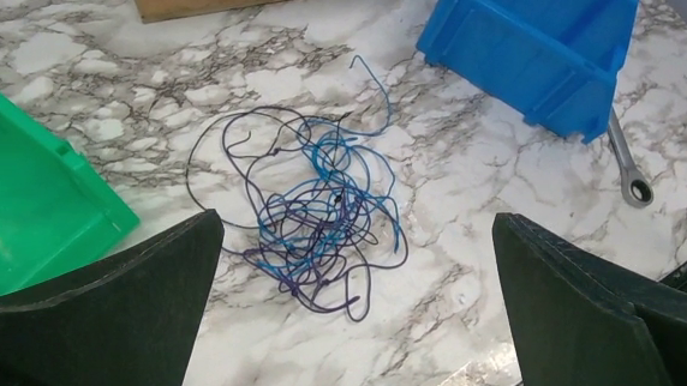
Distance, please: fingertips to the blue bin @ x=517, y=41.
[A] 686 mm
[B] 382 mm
[B]
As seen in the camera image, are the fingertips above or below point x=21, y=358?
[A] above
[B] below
[A]
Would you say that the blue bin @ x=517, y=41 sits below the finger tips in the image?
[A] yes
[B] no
[B]
